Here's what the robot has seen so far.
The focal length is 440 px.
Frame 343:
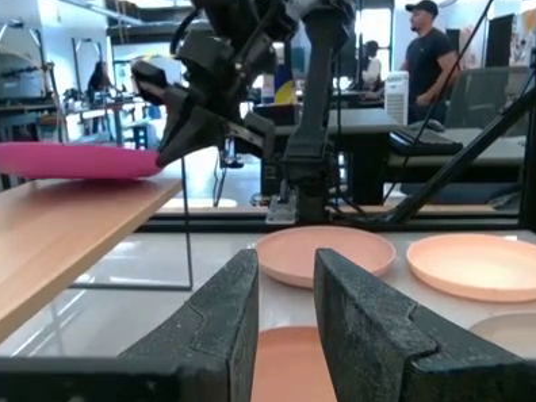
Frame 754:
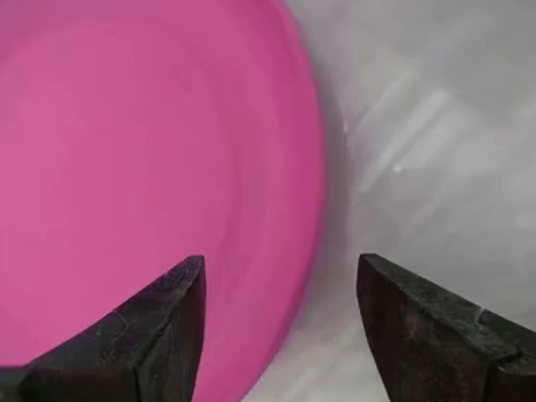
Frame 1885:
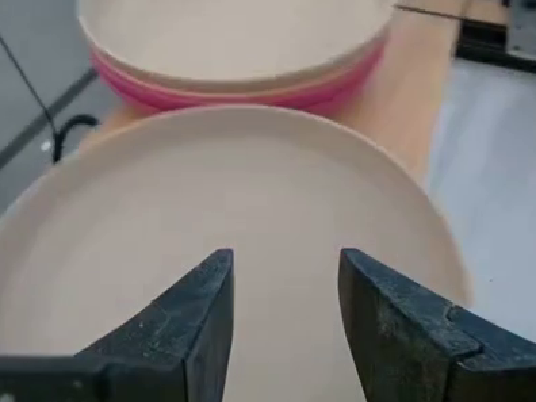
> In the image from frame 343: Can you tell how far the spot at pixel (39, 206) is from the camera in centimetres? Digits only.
41.7
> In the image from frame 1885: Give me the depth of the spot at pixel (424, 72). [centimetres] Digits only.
31.1
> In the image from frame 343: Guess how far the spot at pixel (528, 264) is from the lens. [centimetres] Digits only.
59.1
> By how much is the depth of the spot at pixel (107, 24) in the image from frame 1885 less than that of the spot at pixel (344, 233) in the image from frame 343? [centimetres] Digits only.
42.7
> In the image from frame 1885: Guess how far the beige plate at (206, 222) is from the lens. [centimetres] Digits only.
22.3
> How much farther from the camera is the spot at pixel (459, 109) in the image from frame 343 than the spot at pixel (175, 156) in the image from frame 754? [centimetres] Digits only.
338.4
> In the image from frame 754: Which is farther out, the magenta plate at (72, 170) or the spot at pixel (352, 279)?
magenta plate at (72, 170)
